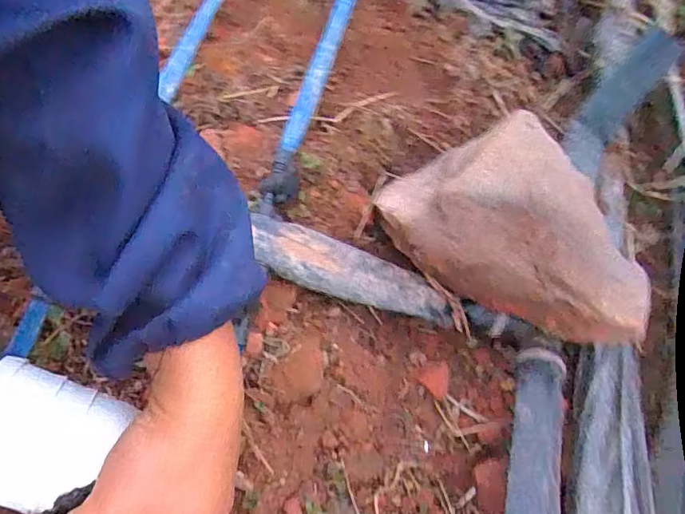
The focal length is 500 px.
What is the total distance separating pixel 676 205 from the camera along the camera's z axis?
767 millimetres

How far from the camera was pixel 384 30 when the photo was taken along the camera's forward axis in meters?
0.761

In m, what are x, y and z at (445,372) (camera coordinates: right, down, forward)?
(0.127, 0.143, 0.615)

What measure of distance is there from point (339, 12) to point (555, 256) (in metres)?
0.420

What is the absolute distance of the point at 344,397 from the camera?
0.547 m

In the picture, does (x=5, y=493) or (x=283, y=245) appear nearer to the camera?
(x=5, y=493)

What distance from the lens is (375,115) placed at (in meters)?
0.662

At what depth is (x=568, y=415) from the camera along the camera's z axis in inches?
23.26

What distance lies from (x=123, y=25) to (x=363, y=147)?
0.455m

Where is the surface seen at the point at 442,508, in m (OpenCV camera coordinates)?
(0.113, 0.285, 0.563)

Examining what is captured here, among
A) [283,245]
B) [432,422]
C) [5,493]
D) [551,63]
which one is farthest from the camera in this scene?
[551,63]

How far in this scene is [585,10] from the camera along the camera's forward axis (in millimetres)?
911

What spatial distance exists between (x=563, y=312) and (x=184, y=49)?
534 millimetres

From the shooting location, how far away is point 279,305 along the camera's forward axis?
52.5 centimetres

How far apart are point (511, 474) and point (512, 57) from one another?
0.632 metres

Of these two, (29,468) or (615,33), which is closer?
(29,468)

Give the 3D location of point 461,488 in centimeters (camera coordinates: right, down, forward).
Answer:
(13.7, 26.6, 57.1)

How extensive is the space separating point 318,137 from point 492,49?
361mm

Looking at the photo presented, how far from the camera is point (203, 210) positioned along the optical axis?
0.247 metres

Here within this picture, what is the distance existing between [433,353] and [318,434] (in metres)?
0.191

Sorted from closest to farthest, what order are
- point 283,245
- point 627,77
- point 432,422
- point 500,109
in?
point 283,245, point 432,422, point 627,77, point 500,109

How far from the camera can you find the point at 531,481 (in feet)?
1.600

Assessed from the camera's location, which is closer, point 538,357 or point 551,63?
point 538,357
